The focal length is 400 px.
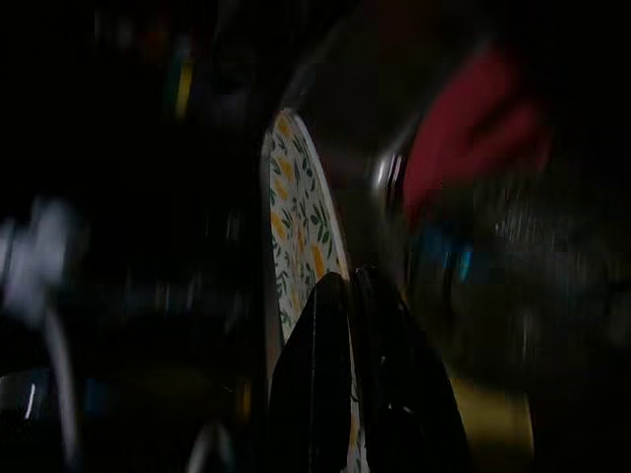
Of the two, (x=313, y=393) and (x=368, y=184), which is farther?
(x=368, y=184)

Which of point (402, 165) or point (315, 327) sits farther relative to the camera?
point (402, 165)

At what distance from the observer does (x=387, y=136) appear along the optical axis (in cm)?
53.7

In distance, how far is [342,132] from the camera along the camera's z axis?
1.769 ft

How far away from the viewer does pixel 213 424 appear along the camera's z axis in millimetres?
436

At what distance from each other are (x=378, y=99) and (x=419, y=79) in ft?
0.176

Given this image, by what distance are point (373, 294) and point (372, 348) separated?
0.053 feet

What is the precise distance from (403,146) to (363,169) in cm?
6.5

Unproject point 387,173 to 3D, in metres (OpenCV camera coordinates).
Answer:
(0.095, -0.085, 0.556)

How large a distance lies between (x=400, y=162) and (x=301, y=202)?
1.295ft

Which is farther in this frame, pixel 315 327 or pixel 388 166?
pixel 388 166

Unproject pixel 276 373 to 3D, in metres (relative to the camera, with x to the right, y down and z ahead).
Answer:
(-0.008, 0.026, 0.076)

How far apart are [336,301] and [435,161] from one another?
1.411 feet

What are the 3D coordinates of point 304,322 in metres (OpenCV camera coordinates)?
(-0.003, 0.018, 0.083)

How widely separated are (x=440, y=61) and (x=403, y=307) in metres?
0.442

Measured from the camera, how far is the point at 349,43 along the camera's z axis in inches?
17.47

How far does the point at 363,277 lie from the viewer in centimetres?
9.6

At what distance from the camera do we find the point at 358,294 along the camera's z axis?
0.299ft

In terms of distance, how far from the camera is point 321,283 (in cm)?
9.5

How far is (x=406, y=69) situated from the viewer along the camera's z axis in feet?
1.532

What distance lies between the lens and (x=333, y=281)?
0.314ft
